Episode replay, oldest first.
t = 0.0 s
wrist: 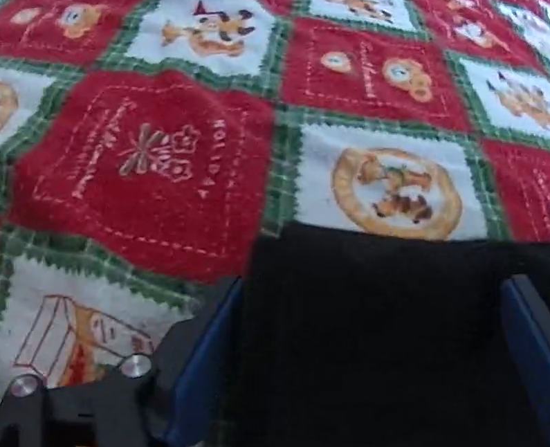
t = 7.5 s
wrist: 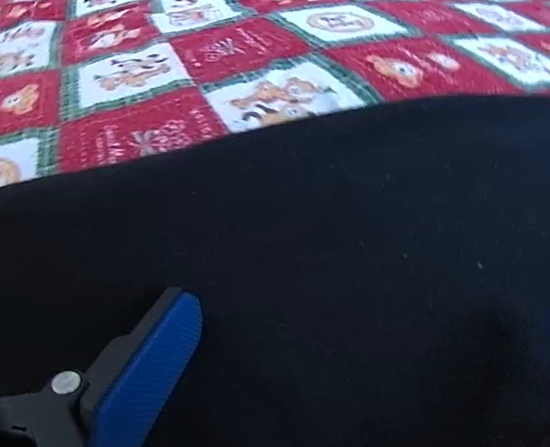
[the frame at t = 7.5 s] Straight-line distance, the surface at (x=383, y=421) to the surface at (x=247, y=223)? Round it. ~7 centimeters
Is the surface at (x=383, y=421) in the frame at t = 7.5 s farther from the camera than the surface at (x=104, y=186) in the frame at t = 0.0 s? no
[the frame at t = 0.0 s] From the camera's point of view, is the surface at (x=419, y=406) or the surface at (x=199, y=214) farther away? the surface at (x=199, y=214)
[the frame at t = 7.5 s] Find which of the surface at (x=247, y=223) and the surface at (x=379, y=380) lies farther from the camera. the surface at (x=247, y=223)
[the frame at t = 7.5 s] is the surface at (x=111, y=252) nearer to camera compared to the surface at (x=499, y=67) yes
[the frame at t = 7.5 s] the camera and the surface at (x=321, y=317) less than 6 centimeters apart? no
